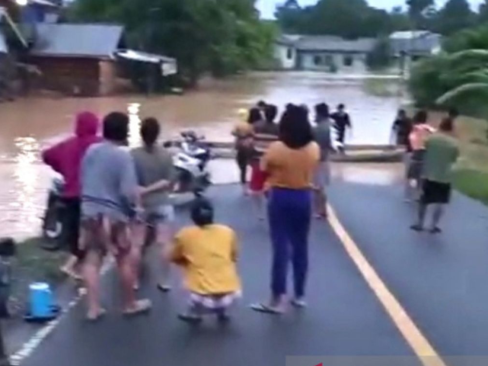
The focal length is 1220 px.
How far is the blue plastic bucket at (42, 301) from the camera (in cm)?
932.0
